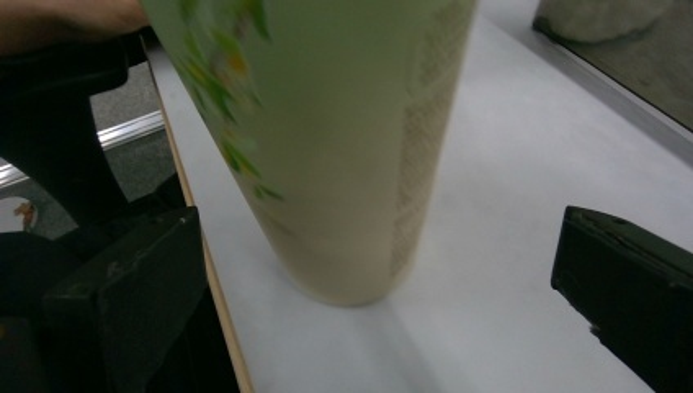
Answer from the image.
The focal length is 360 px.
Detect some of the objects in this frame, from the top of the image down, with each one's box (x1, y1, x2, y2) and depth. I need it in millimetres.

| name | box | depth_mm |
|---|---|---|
| green paper cup | [144, 0, 474, 305] | 76 |
| black office chair | [0, 34, 144, 224] | 352 |

